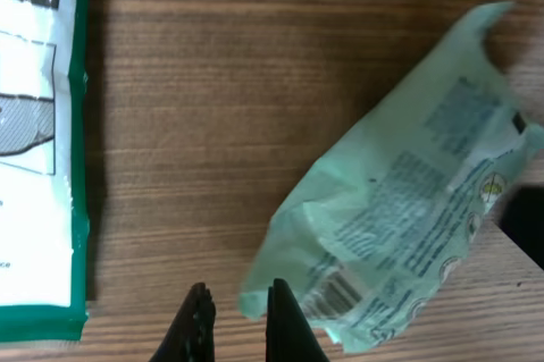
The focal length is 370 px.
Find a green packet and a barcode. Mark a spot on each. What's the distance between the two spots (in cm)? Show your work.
Green packet: pixel (376, 220), depth ≈ 12.8 cm
Barcode: pixel (333, 300), depth ≈ 13.0 cm
Offset across the image ≈ 3.2 cm
Depth offset = 13.0 - 12.8 = 0.2 cm
Total distance = √(offset across the image² + depth offset²) = √(3.2² + 0.2²) = 3.2 cm
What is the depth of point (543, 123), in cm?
15.6
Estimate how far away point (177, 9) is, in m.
0.12
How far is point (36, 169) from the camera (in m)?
0.12
